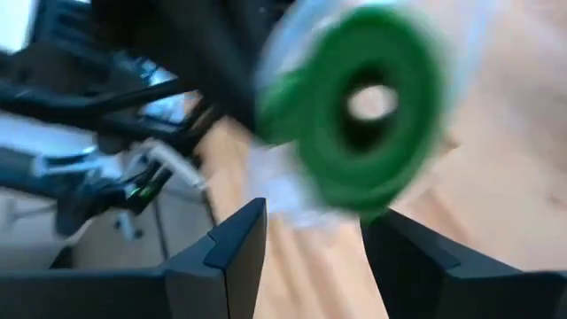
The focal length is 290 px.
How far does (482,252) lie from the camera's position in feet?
0.937

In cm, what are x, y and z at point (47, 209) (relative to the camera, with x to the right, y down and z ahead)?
(-195.4, 39.6, 228.4)

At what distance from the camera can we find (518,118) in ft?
0.939

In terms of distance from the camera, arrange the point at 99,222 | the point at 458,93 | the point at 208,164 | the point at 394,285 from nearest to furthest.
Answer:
the point at 394,285, the point at 458,93, the point at 208,164, the point at 99,222

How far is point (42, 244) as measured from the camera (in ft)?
8.848

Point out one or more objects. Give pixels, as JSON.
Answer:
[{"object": "roll end-on", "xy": [400, 133]}]

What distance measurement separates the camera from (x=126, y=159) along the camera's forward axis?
2642 millimetres

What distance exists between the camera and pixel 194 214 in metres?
1.887

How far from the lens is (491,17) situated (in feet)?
1.045

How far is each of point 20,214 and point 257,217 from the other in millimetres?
2954

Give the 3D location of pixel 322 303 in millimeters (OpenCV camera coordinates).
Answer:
(47, 195, 387)

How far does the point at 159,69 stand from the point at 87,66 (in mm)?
1865

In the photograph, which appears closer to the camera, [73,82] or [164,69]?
[164,69]

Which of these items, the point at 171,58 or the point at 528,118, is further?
the point at 528,118

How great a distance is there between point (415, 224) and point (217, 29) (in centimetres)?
8.2

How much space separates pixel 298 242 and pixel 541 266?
0.912 ft

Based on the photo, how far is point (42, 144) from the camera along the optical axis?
85.06 inches

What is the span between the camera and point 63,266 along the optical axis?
3.152 meters
